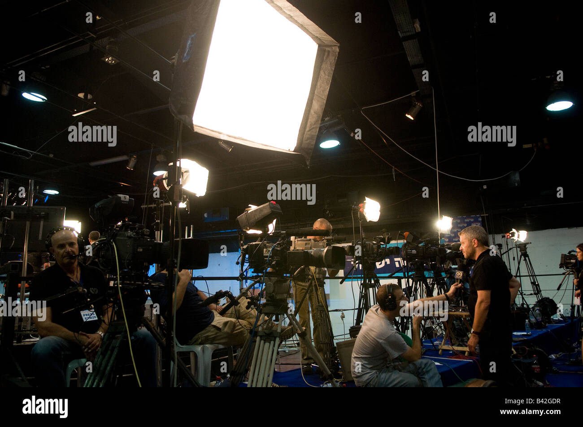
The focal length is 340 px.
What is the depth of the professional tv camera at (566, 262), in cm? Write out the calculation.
Edges: (559, 264), (576, 264)
Actual size ≈ 25.2 cm
Size in pixels = 576 - 559 = 17 px
Distance from the camera = focal length * actual size / size in pixels = 340 * 25.2 / 17 = 504.0 cm
